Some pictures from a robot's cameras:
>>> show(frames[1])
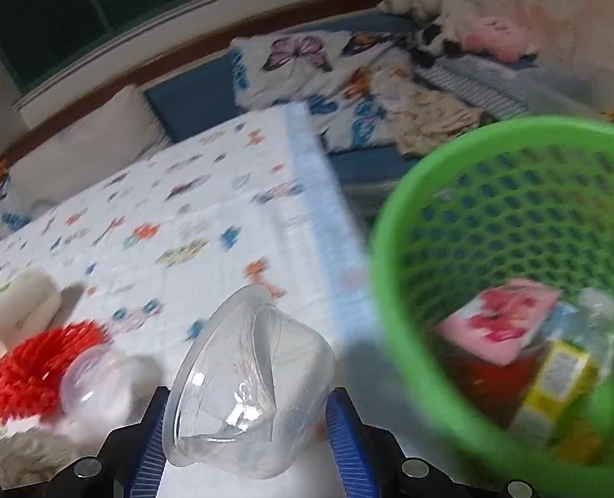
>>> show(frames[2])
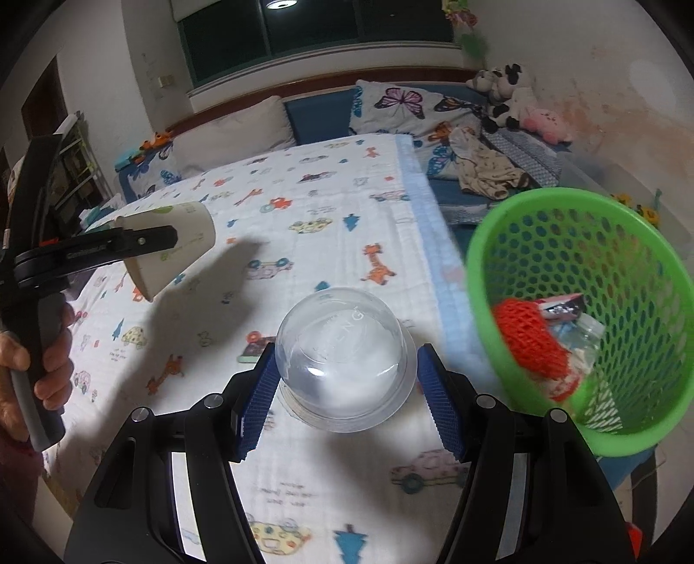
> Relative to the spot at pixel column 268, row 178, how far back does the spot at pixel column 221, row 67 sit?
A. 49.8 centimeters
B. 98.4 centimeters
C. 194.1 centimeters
B
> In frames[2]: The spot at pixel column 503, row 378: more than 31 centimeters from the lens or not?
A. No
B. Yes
A
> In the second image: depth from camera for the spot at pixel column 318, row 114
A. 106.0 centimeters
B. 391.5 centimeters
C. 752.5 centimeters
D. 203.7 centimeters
A
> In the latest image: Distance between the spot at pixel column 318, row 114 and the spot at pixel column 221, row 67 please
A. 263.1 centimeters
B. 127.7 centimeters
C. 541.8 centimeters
B
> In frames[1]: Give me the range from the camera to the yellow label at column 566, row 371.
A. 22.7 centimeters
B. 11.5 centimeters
A
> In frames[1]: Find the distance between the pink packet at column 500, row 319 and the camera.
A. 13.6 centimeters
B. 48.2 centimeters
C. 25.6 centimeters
C
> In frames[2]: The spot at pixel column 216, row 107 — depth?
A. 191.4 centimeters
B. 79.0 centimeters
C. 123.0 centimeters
C
